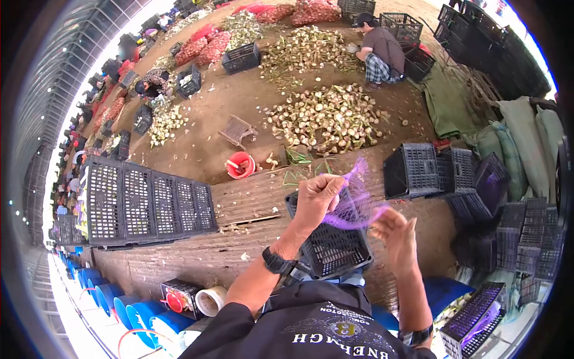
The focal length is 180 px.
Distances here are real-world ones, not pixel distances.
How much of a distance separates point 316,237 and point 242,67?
6.857 ft

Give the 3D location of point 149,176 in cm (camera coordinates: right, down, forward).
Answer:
(-87.6, -5.0, 89.0)

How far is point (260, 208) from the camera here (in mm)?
1451

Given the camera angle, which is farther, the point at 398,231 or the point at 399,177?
the point at 399,177

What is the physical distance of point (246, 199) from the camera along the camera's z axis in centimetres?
148.0

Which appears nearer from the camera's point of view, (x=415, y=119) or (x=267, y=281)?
(x=267, y=281)

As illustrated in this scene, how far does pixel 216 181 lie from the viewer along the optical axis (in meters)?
1.758

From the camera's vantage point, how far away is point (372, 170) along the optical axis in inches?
51.48

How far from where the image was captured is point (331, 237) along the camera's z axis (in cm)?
99.4

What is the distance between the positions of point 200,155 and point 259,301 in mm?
1827

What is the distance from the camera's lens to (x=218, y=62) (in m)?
2.129

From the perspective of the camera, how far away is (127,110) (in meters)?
2.514

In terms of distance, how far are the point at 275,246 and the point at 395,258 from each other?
251mm

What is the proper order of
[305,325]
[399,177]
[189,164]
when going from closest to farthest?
[305,325], [399,177], [189,164]

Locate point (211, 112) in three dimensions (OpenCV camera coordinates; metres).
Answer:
(-0.914, -0.836, 1.874)

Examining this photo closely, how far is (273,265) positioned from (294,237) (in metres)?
0.071

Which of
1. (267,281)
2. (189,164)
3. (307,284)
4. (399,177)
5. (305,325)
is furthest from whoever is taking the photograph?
(189,164)

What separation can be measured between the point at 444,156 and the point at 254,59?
218.4 cm

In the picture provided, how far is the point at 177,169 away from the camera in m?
1.807

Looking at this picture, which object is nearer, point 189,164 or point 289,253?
point 289,253

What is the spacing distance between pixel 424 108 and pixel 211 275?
272.9 cm

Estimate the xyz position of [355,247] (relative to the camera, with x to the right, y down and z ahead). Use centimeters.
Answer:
(36.0, 34.7, 93.3)

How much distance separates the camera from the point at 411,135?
138.9cm
